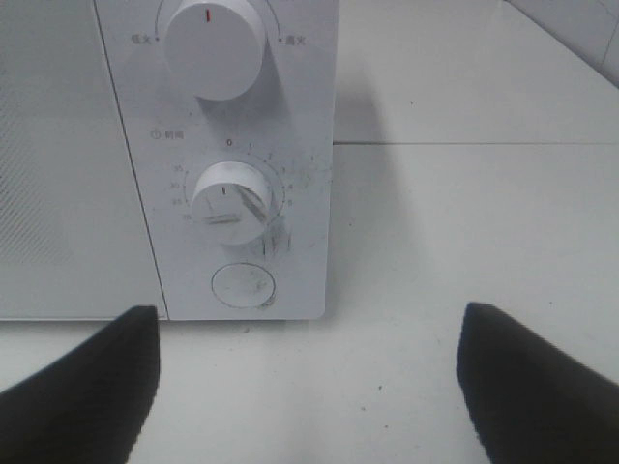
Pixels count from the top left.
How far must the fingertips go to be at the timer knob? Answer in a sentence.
The fingertips are 4.6 inches from the timer knob.

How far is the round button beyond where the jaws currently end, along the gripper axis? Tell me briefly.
Roughly 5.6 inches ahead of the tips.

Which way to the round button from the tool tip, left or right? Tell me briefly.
Confirmed: left.

